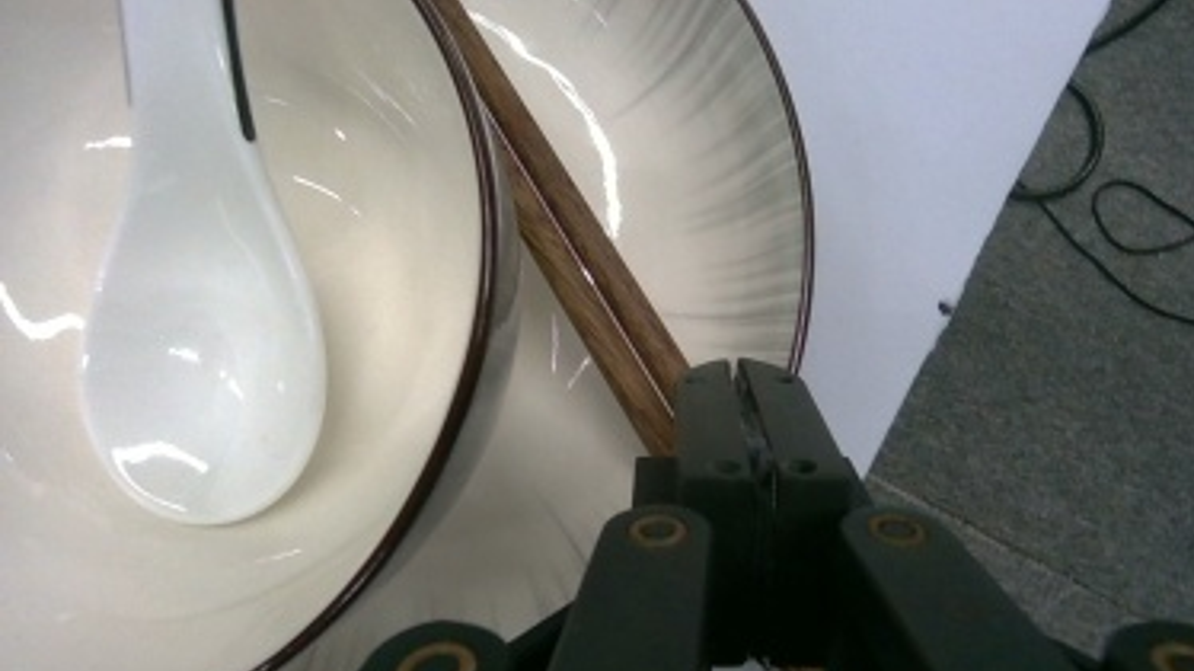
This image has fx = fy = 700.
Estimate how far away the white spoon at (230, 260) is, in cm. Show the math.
Actual size ~ 3.1 cm
Opposite edges: (106, 260), (298, 260)
Apparent size = 298 - 106 = 192 px
Depth = focal length * actual size / apparent size = 700 * 3.1 / 192 = 11.3 cm
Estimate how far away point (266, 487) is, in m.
0.122
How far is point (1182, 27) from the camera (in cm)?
87.2
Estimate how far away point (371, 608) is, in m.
0.137
